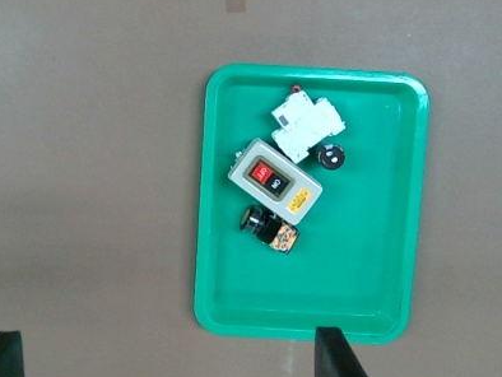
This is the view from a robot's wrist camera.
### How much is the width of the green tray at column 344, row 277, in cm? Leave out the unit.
26.2

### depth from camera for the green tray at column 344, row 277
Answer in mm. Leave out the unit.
625

